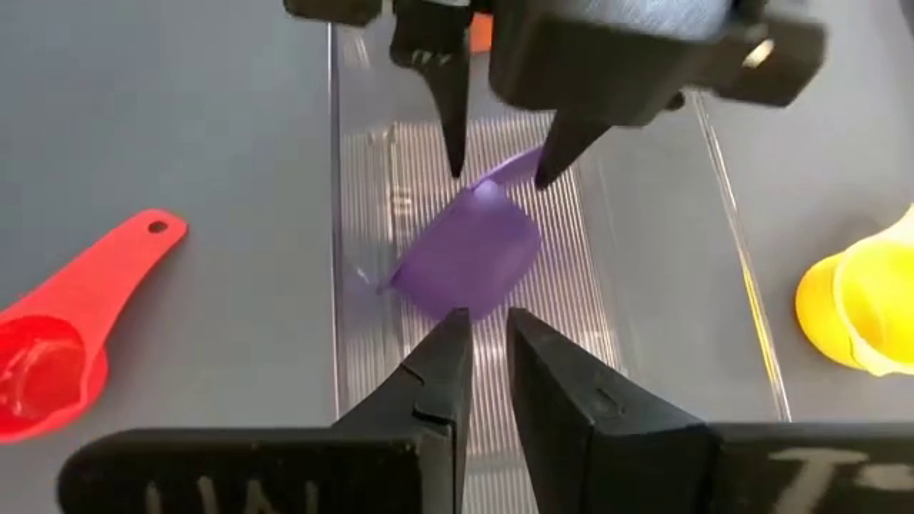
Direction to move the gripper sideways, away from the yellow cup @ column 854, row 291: left.
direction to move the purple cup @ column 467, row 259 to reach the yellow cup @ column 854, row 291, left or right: right
